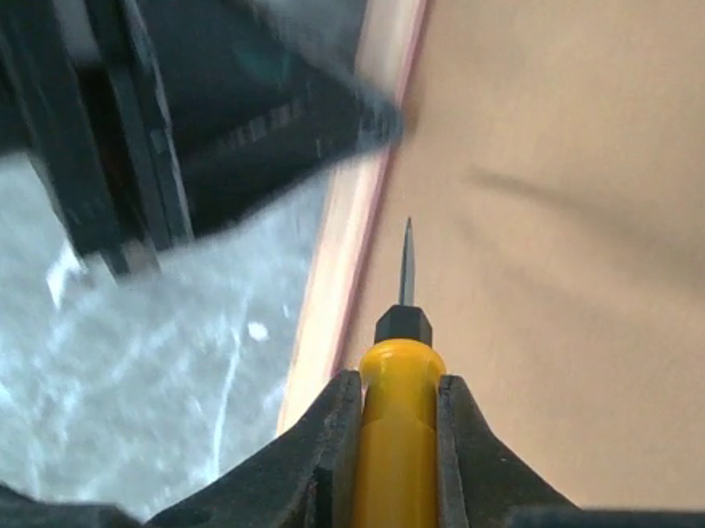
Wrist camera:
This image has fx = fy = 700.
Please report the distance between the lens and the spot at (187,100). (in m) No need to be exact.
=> 0.17 m
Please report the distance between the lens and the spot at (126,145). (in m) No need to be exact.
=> 0.15 m
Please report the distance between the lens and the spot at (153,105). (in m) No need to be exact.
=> 0.15 m
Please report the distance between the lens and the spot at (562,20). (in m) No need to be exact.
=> 0.21 m
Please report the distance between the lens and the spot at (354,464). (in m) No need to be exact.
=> 0.11 m
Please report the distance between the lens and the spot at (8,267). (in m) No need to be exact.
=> 0.30 m
